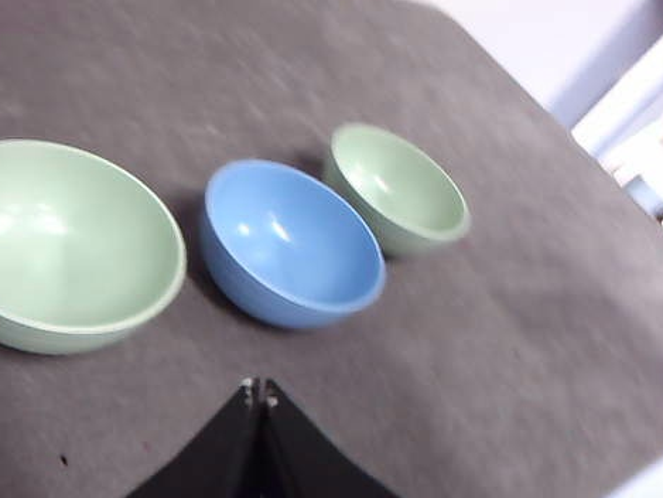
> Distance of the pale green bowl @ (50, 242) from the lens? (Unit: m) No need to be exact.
0.40 m
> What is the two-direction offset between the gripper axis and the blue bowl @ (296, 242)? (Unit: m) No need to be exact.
0.03 m right, then 0.08 m down
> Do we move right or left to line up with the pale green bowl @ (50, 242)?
Left
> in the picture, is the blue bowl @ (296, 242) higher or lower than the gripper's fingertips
Higher
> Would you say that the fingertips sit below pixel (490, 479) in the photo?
No
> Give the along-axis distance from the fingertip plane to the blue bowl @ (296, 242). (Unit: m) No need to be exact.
0.36 m
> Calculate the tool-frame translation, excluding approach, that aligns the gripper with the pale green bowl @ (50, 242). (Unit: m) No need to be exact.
0.13 m left, then 0.05 m down
